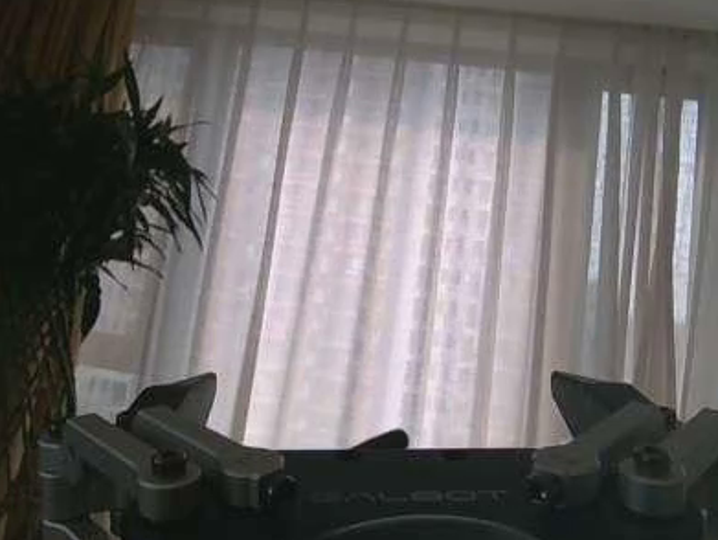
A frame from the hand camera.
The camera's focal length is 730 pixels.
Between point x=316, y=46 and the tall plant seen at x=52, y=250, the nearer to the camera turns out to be the tall plant seen at x=52, y=250.
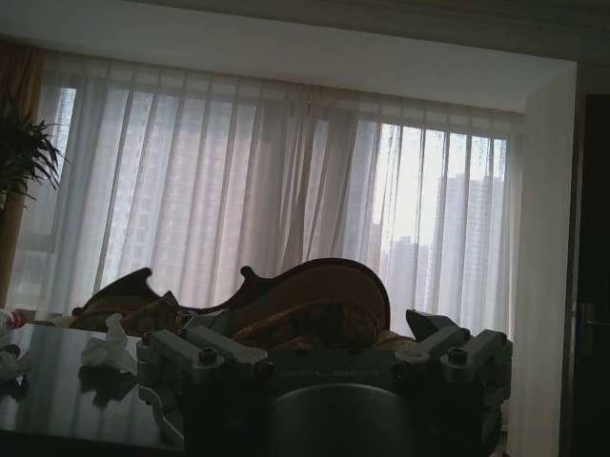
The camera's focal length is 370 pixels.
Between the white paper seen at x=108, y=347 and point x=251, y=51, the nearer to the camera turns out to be the white paper seen at x=108, y=347.
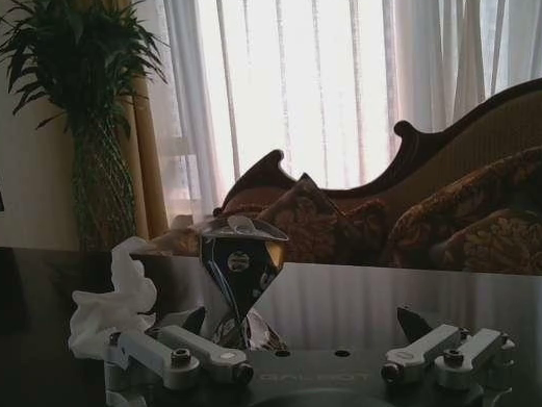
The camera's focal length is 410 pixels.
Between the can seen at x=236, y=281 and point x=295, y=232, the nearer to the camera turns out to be the can seen at x=236, y=281.
